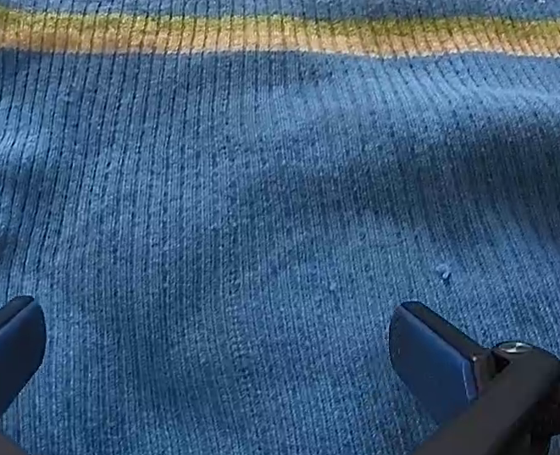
* **the sweater @ <322, 99> camera depth:** 248 mm
